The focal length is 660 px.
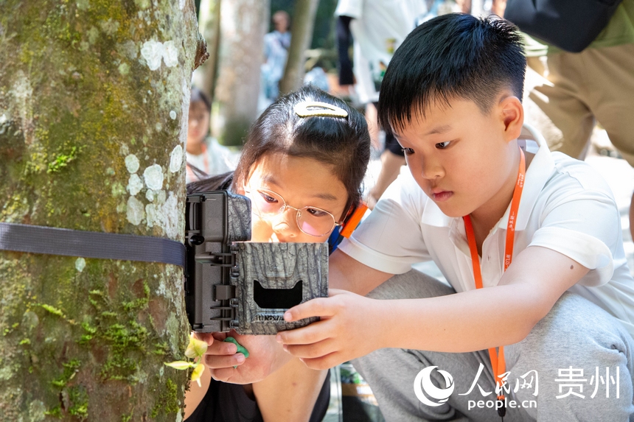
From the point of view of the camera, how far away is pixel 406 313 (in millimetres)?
1666

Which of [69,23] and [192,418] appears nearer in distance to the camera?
[69,23]

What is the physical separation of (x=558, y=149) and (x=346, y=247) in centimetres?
148

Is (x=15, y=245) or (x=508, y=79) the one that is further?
(x=508, y=79)

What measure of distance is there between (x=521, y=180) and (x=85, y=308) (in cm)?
144

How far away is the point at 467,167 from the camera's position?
2012mm

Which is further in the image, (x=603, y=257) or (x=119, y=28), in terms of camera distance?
(x=603, y=257)

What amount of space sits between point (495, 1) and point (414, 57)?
7.09 feet

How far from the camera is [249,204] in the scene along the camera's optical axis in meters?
1.60

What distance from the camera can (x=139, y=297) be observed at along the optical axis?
1.38m

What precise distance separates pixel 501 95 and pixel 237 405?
4.42ft

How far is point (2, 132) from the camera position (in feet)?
4.18

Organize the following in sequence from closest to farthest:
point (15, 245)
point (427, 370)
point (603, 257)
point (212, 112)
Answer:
point (15, 245), point (603, 257), point (427, 370), point (212, 112)

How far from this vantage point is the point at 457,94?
204 centimetres

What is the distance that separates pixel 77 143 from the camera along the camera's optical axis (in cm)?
131

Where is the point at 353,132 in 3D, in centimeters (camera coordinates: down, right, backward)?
(-29, 13, -240)

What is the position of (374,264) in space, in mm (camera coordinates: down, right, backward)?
(192, 204, -2338)

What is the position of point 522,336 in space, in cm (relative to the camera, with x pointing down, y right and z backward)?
(35, 57, -184)

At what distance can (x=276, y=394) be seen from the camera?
2199 mm

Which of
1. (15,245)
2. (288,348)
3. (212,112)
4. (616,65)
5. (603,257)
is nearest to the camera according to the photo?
(15,245)

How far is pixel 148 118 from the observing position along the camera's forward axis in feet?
4.59

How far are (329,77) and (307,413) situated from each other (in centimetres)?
1302

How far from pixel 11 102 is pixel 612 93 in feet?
8.64
